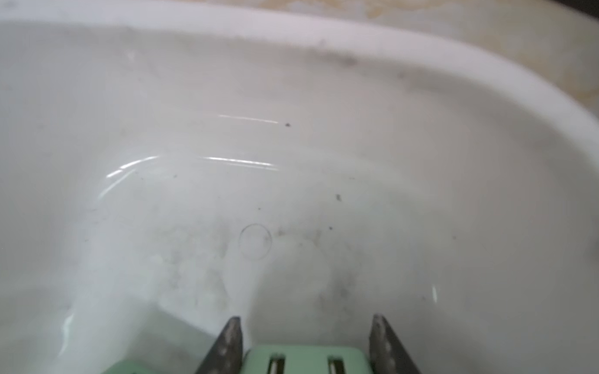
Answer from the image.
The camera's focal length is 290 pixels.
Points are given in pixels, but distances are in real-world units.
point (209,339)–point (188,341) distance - 9mm
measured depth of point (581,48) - 109mm
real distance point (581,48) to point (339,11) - 96mm
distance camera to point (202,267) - 117mm
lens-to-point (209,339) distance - 114mm
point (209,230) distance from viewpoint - 117mm
